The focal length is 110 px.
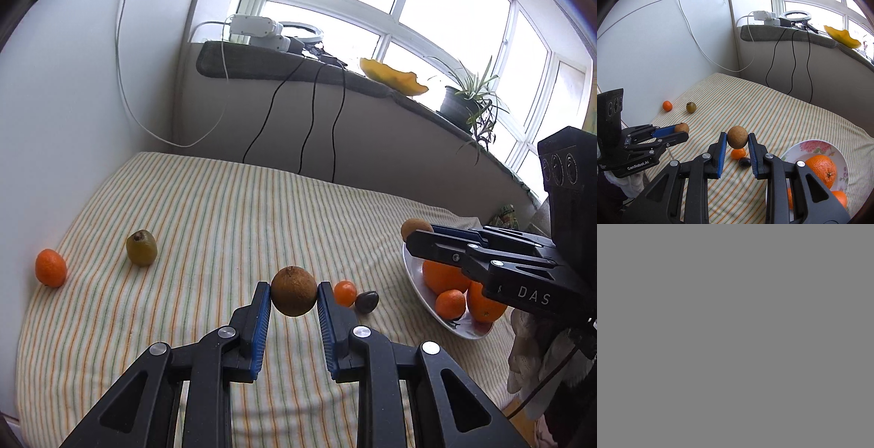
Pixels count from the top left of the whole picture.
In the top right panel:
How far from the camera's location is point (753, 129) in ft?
0.787

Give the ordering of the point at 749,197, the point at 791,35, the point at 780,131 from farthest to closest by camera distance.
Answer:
the point at 791,35, the point at 780,131, the point at 749,197

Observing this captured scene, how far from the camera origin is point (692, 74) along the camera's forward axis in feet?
1.286

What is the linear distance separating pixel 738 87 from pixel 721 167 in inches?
12.24

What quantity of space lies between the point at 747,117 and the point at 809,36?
37.1 centimetres

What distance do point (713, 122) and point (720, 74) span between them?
0.246 m

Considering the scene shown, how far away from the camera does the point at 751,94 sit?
0.323 m

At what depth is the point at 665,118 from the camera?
0.993 ft

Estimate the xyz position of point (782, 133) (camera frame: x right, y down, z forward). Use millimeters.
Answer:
(103, 55, 220)

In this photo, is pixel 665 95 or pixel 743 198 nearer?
pixel 743 198

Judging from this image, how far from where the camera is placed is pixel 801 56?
1.025 feet

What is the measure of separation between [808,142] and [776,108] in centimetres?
13.1

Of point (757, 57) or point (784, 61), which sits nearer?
point (784, 61)

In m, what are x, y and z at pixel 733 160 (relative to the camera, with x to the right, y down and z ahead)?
(-0.005, 0.101, 0.192)

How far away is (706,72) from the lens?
44.2 centimetres

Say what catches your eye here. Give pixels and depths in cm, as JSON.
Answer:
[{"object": "similar brown fruit", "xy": [737, 141], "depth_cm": 10.8}, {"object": "dark fruit", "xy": [745, 162], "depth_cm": 17.0}, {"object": "flowered white plate", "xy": [813, 144], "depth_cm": 15.8}, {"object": "small mandarin", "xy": [738, 154], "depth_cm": 18.5}]

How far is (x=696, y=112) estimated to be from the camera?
30.3cm

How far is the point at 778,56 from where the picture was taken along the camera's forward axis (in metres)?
0.379
